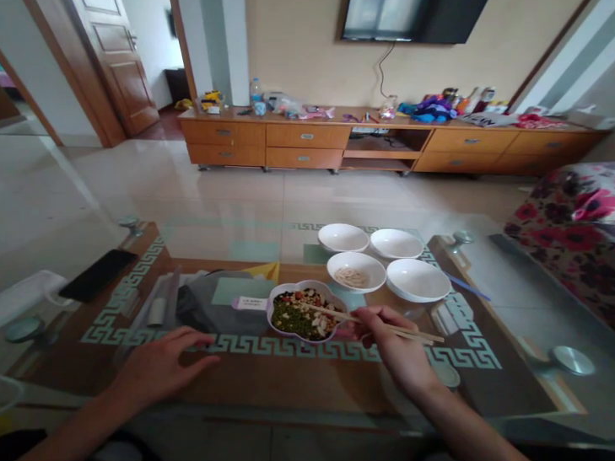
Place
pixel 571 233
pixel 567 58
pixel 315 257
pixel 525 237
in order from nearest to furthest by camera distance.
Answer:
pixel 315 257, pixel 571 233, pixel 525 237, pixel 567 58

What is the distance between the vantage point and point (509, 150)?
1905 mm

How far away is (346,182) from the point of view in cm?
199.5

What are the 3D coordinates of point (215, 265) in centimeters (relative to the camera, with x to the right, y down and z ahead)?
(-36.7, 18.0, 101.1)

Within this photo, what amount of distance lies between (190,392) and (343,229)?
49.6 centimetres

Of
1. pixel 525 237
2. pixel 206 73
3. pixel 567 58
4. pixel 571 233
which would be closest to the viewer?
pixel 571 233

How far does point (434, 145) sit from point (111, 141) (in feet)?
8.938

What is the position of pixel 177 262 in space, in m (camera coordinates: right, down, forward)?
(-0.521, 0.168, 1.005)

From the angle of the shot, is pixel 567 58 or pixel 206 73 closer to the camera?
pixel 206 73

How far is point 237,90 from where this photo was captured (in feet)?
5.448

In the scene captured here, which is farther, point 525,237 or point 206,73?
point 206,73

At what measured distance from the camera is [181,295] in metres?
0.741

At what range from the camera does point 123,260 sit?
1.842ft

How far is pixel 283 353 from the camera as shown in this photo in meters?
0.456

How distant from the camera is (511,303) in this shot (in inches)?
49.44

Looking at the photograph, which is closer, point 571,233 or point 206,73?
point 571,233

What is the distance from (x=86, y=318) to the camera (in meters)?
0.543

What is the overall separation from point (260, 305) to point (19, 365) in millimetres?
456

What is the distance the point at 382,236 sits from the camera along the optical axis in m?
0.664

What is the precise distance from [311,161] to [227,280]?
1489mm

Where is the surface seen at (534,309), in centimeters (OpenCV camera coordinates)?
(92.4, 42.9, 123.6)

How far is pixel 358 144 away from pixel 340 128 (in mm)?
194

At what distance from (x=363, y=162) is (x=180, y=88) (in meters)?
3.432
